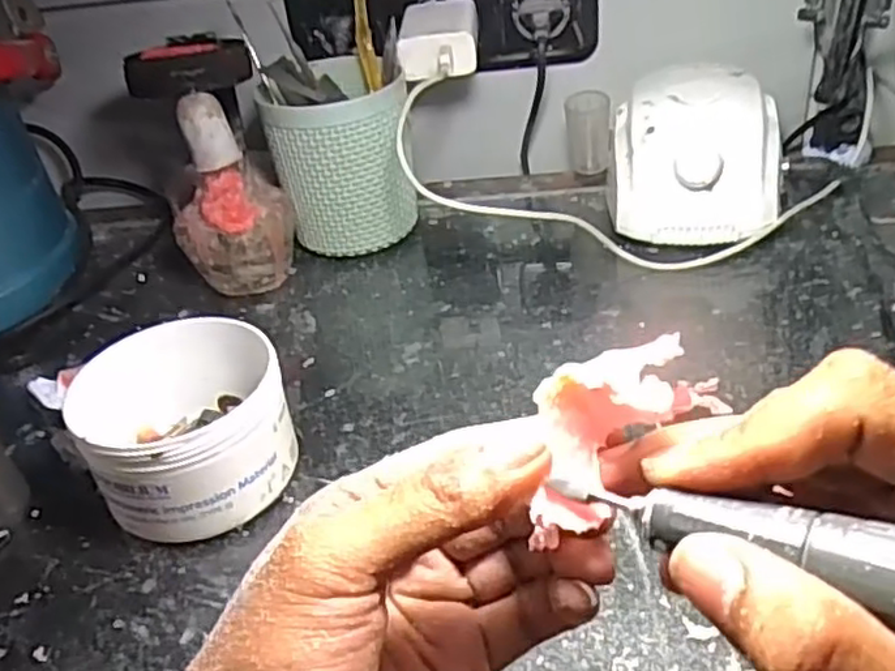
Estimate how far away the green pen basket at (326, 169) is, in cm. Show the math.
Opposite edges: (335, 57), (335, 257)
Actual size ≈ 13.4 cm
Size in the image = 257 − 57 = 200 px
Focal length ≈ 830 px
Distance = focal length × actual size / size in the image = 830 × 13.4 / 200 = 55.6 cm
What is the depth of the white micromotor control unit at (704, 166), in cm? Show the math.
Opposite edges: (694, 63), (694, 245)
Actual size ≈ 11.9 cm
Size in the image = 245 − 63 = 182 px
Distance = focal length × actual size / size in the image = 830 × 11.9 / 182 = 54.3 cm
